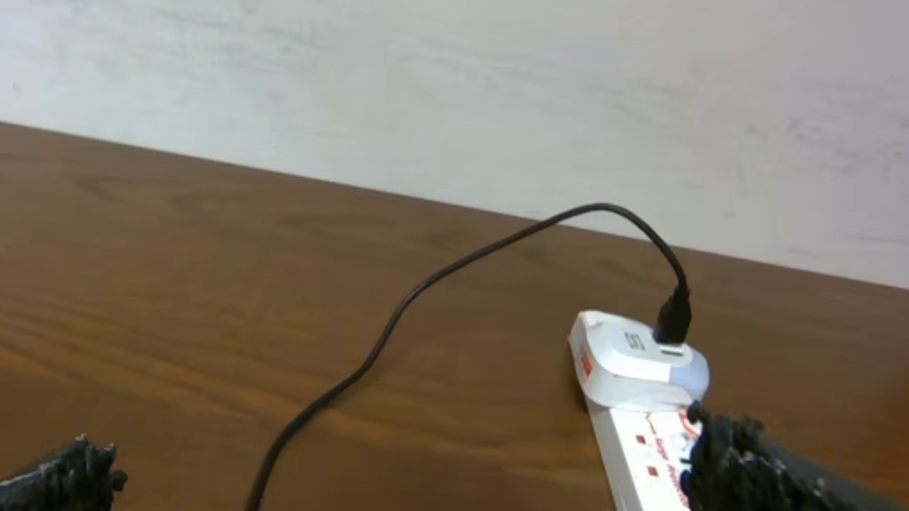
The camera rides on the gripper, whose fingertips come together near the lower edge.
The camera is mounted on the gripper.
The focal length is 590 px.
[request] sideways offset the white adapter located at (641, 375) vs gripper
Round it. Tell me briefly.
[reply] About 0.14 m right, I think.
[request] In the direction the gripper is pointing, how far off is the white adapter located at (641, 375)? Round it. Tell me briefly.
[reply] 0.20 m from the fingertips.
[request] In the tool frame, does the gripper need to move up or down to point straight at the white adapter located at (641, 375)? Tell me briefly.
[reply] You'd move down.
